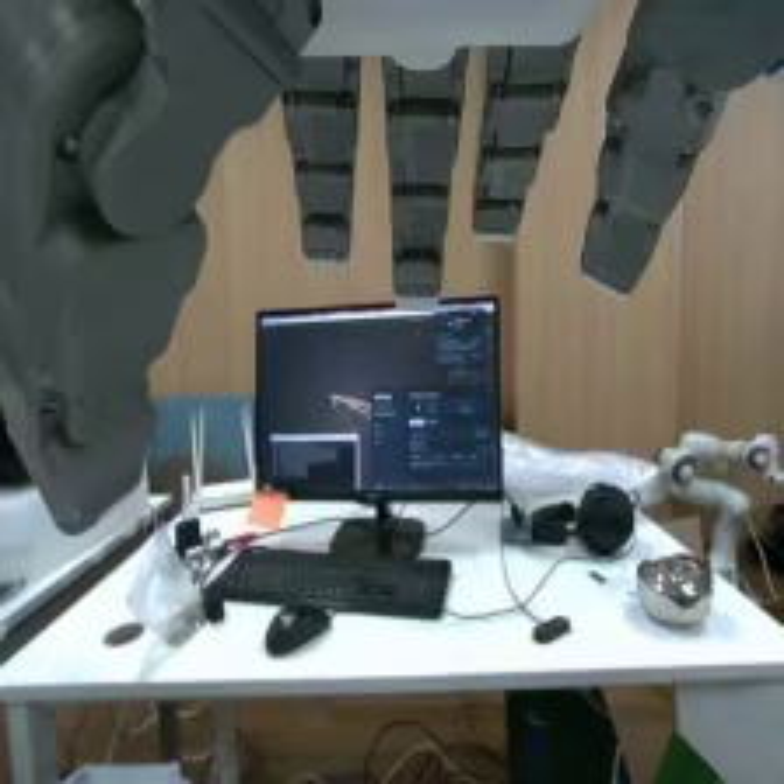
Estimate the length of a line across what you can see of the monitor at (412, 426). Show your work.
Real span ≈ 53.8 cm
Edge pixels: (256, 430), (497, 425)
Span in the image = √((497 − 256)² + (430 − 425)²) = 241 px
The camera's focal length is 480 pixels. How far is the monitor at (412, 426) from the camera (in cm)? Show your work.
Distance from the camera = focal length × real span ÷ span in the image = 480 × 53.8 ÷ 241 = 107.2 cm
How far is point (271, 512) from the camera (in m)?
1.050
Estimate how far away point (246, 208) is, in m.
2.750
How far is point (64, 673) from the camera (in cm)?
70.6
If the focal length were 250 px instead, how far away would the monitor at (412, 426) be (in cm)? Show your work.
Distance from the camera = focal length × real span ÷ span in the image = 250 × 53.8 ÷ 241 = 55.8 cm
